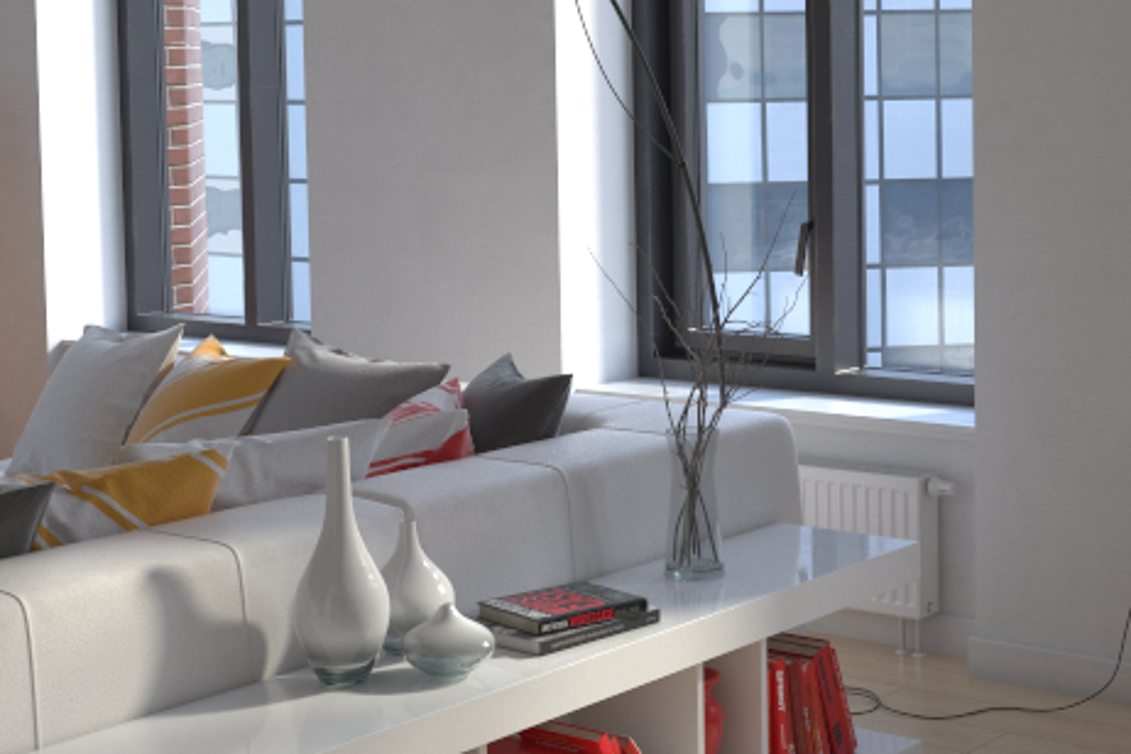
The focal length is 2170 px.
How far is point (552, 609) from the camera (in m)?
3.813
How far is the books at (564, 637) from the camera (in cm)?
384.4
